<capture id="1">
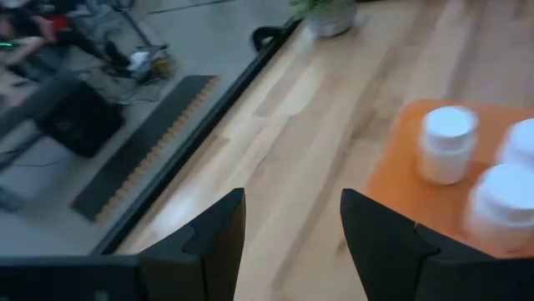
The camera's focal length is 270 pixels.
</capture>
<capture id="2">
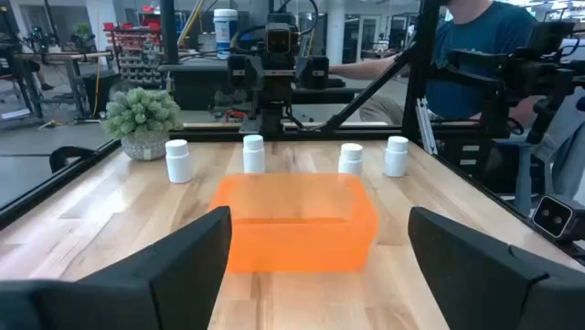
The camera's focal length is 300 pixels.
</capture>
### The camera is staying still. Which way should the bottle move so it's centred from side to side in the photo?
Right

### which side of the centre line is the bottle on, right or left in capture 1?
Right

